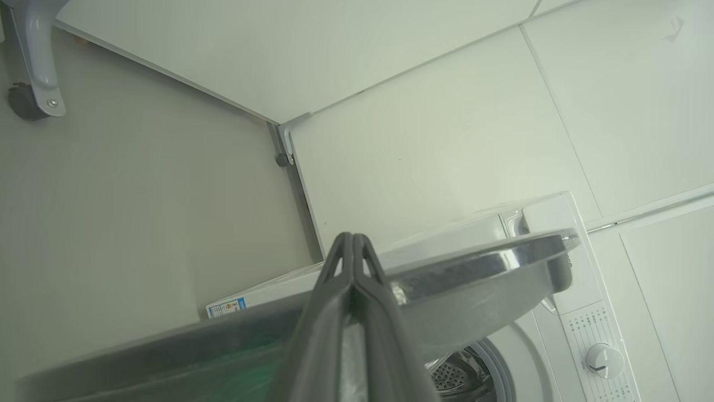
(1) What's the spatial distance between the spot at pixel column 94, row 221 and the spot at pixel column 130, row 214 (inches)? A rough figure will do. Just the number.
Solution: 3
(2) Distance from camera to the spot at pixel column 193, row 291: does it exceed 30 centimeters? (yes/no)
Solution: yes
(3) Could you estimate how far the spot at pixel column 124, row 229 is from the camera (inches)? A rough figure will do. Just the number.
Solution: 21
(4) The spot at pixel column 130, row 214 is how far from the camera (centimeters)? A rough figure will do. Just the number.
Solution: 55
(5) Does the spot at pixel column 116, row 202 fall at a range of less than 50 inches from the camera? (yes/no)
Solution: yes
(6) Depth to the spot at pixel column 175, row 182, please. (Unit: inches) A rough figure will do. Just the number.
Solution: 27
